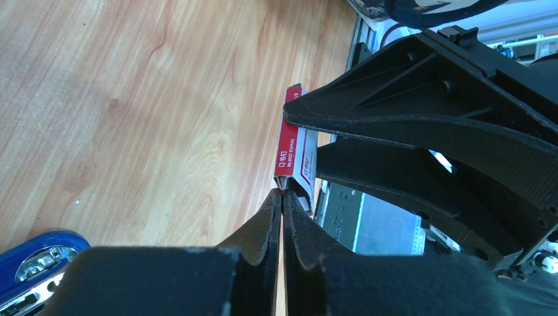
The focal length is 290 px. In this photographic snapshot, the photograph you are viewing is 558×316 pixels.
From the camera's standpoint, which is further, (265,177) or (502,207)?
(265,177)

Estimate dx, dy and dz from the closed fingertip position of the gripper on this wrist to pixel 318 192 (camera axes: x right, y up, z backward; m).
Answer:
(0.047, -0.024, -0.224)

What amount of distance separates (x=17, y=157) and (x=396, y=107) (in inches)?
7.71

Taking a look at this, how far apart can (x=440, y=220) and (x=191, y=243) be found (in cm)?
18.0

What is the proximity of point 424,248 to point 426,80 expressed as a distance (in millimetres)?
706

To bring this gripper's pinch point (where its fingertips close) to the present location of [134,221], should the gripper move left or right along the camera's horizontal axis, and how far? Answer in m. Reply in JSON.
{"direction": "left", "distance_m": 0.102}

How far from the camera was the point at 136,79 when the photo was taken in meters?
0.19

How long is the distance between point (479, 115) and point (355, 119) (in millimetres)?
50

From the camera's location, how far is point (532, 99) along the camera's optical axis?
0.11 meters

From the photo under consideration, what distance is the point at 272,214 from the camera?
0.10 metres

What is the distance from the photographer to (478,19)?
0.55 meters

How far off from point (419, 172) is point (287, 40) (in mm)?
223

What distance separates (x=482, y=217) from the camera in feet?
0.46

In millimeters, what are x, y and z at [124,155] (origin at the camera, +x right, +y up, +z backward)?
(-106, 3, -189)

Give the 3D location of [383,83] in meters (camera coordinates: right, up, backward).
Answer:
(0.053, 0.041, -0.151)

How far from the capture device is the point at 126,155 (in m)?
0.19

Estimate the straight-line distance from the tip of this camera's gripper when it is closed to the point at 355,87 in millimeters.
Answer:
70

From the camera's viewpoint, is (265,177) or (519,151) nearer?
(519,151)

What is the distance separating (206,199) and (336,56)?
282mm

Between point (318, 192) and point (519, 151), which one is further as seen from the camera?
point (318, 192)

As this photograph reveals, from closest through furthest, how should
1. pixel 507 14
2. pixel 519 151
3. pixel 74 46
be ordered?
1. pixel 519 151
2. pixel 74 46
3. pixel 507 14

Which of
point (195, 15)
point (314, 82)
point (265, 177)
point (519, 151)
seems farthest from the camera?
point (314, 82)

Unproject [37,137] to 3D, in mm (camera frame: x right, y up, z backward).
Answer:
(-135, 12, -154)

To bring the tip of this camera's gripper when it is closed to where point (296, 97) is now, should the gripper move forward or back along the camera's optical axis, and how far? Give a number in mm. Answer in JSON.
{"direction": "forward", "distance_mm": 20}

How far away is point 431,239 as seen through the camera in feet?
2.37

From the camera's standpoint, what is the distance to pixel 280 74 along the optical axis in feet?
1.02

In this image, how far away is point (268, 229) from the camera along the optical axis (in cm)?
9.1
